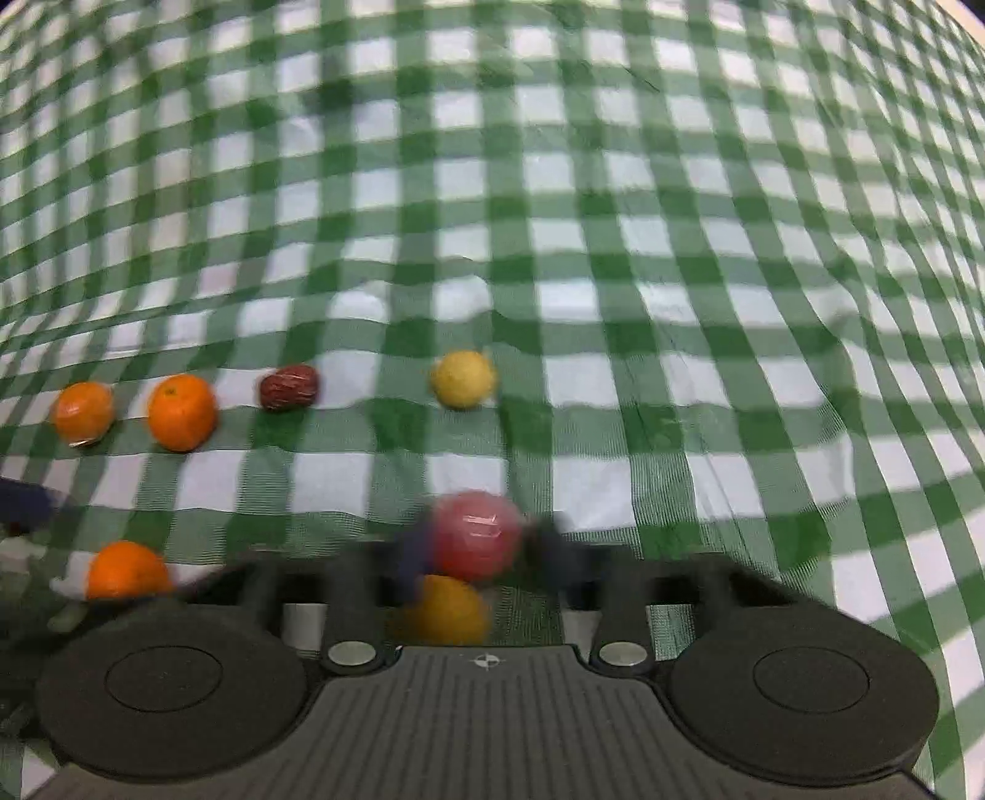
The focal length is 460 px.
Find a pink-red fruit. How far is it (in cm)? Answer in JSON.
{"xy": [477, 535], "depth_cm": 13.7}
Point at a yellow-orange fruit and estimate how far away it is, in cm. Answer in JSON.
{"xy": [446, 609], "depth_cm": 12.7}
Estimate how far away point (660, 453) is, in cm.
17.9
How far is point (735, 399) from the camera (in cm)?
19.7
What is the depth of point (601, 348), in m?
0.22
